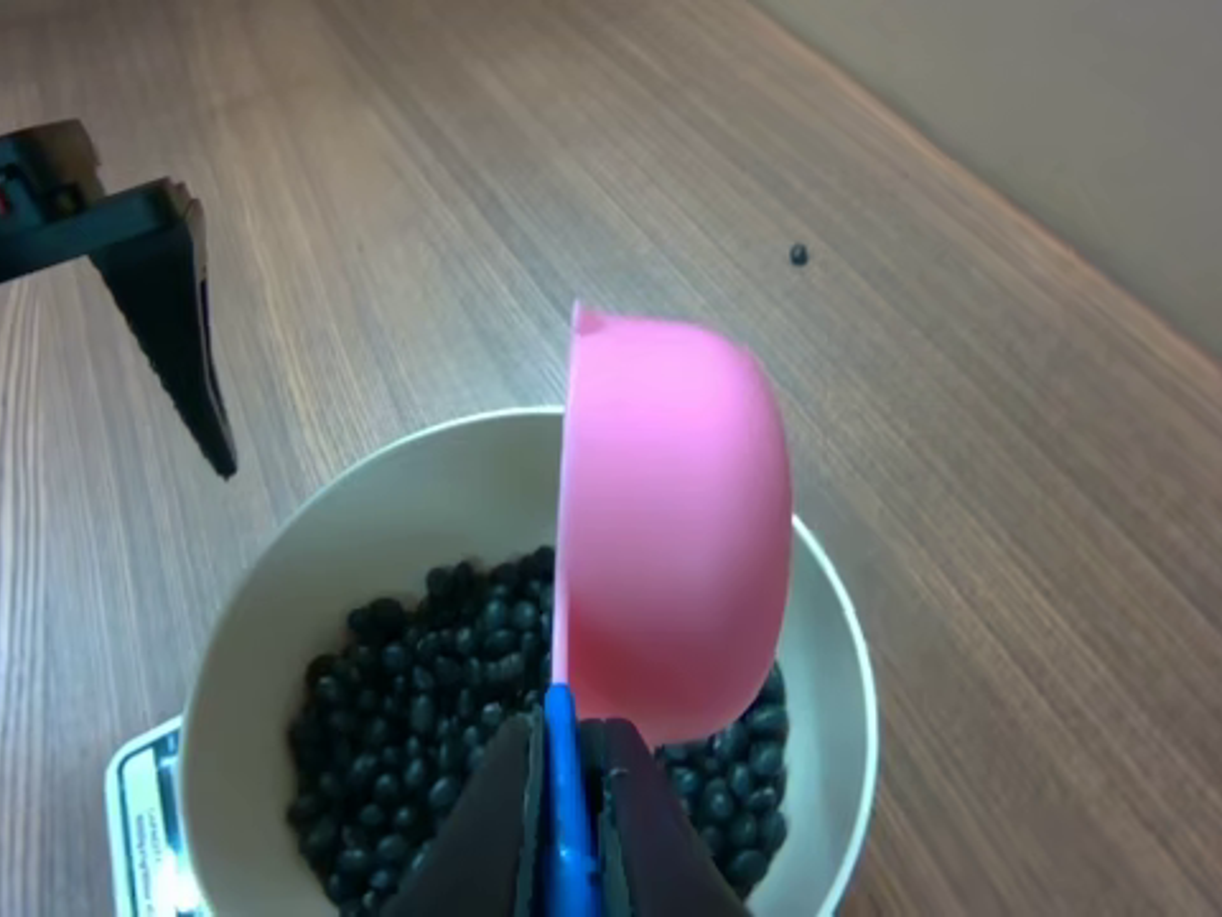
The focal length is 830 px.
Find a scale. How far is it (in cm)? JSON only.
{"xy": [154, 877], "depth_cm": 26.4}
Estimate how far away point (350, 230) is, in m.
0.472
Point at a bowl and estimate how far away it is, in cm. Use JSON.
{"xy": [446, 497], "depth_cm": 26.0}
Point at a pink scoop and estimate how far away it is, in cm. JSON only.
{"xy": [673, 500], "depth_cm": 12.3}
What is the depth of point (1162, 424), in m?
0.336
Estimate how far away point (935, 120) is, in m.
0.460
